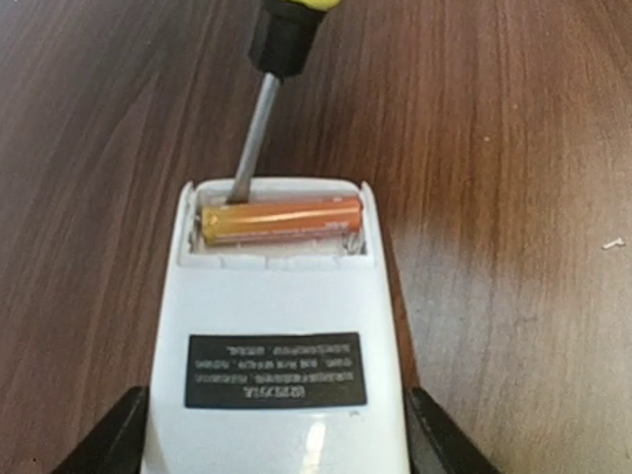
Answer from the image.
(1) Compute the real length of the battery. Roughly is fine. Reply in plain English.
Solution: The longest visible dimension of the battery is 4 cm.
(2) In the real world, how wide is the battery? Roughly is fine. Reply in plain English.
Solution: To fit around the battery, the fingers should spread 1 cm.
(3) Distance of the black label at [236, 371] from the lens? Roughly is fine. Reply in plain English.
Solution: The distance between the lens and the black label at [236, 371] is 9 cm.
